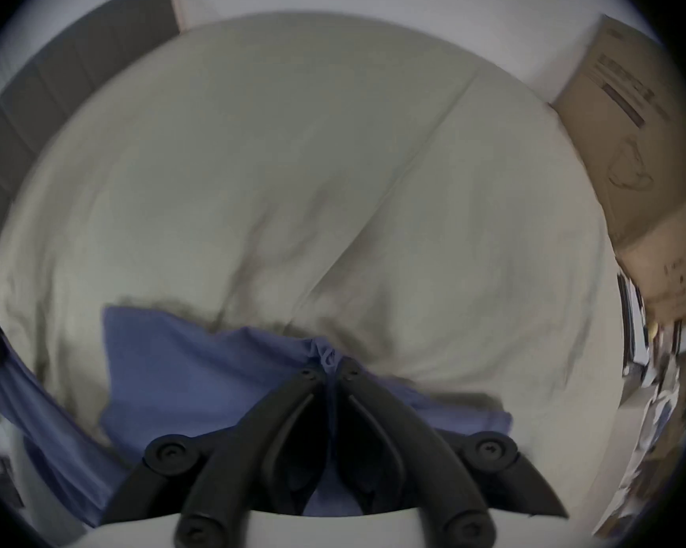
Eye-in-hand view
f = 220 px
Query: the depth at pixel (410, 378)?
Result: Looks like 11.6 cm.
Query: What distance separates pixel (381, 248) from the camera?
Result: It's 13.0 cm away.
Query: Of pixel (397, 72) and pixel (178, 290), which sits deeper in the scene?
Result: I'd go with pixel (397, 72).
Query: ok so pixel (446, 92) and pixel (247, 138), which one is further away from the camera in this shot
Result: Pixel (446, 92) is deeper.
Query: Range to pixel (215, 205)?
Result: The depth is 12.9 cm.
